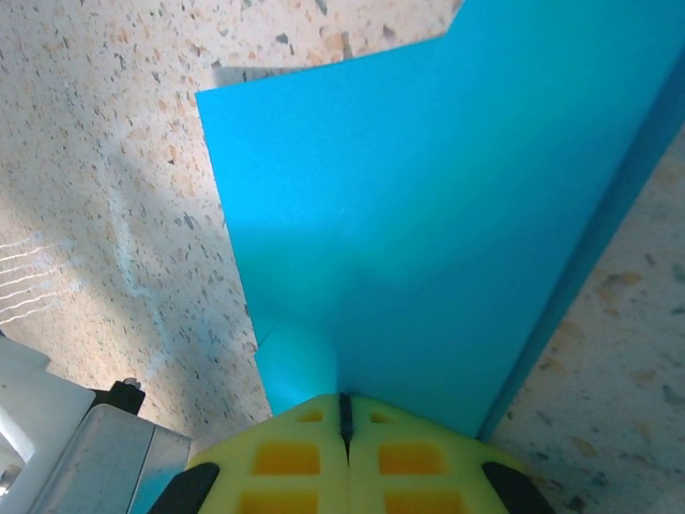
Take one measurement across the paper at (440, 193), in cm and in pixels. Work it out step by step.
Real size ≈ 6.3 cm
Edge pixels: (440, 36), (440, 422)
Size in the image = 422 − 36 = 386 px
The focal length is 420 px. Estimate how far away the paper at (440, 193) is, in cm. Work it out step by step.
Depth = focal length × real size / size in the image = 420 × 6.3 / 386 = 6.9 cm
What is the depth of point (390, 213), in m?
0.069
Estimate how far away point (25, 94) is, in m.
0.168
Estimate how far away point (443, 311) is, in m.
0.068
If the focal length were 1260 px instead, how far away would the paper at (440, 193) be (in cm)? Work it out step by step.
Depth = focal length × real size / size in the image = 1260 × 6.3 / 386 = 20.6 cm
